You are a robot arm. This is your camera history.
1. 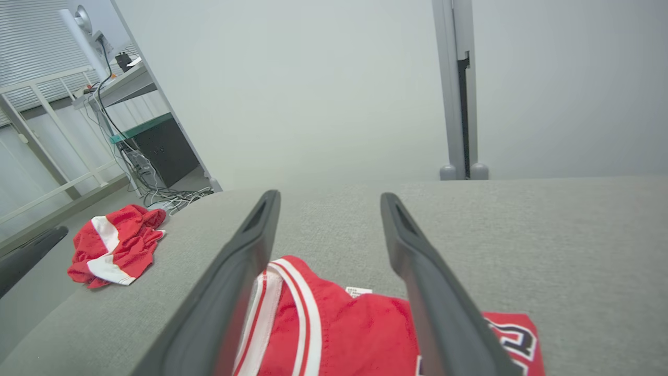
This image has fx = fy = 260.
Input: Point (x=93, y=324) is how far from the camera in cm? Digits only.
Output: 33.2
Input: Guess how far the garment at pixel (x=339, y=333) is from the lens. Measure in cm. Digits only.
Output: 17.9
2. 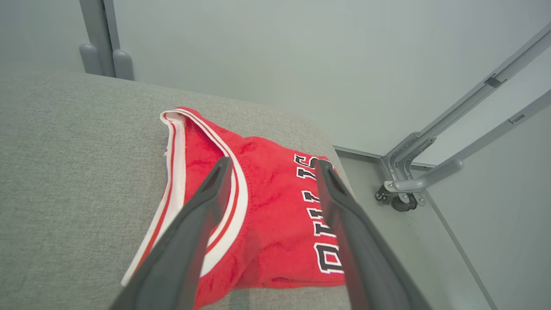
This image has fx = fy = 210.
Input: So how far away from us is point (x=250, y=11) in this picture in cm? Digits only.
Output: 45.2
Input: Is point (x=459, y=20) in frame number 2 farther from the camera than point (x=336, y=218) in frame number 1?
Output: Yep.
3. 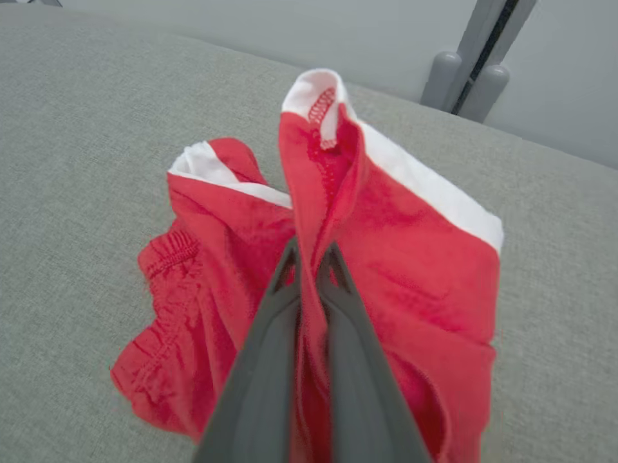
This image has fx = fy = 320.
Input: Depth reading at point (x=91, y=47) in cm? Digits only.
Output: 30.4
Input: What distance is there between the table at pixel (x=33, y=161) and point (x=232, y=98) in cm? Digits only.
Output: 15.7
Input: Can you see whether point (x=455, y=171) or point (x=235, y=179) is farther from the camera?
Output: point (x=455, y=171)
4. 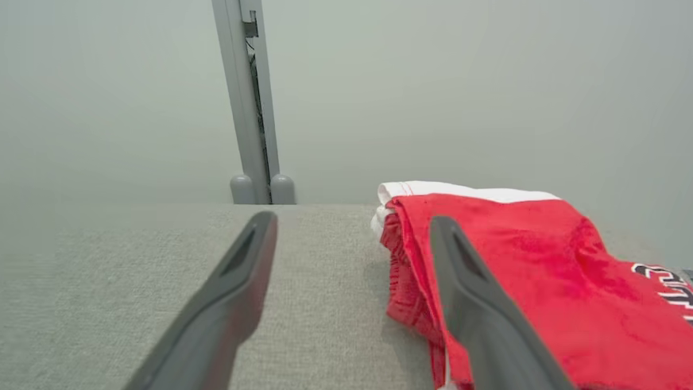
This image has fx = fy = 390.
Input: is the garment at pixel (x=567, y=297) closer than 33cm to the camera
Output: Yep.
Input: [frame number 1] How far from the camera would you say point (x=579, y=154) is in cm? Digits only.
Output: 51.9
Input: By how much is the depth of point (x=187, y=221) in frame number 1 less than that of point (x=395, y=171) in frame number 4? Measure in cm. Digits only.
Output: 12.1
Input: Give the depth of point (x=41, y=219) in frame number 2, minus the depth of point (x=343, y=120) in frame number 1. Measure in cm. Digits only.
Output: -57.3
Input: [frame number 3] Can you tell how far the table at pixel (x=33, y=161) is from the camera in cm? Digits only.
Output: 23.1
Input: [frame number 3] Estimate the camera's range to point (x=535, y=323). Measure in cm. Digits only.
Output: 17.2
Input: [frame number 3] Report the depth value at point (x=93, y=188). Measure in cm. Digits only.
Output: 21.8
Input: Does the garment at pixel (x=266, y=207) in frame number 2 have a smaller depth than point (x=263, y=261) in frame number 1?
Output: Nope.
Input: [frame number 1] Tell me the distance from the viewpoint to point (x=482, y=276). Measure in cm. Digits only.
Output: 22.6
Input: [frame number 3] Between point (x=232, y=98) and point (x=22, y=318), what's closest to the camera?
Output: point (x=22, y=318)
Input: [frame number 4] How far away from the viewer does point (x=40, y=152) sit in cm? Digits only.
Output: 67.9
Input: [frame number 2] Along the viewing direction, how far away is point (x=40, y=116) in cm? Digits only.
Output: 19.9
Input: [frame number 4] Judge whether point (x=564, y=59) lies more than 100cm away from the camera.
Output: Nope.
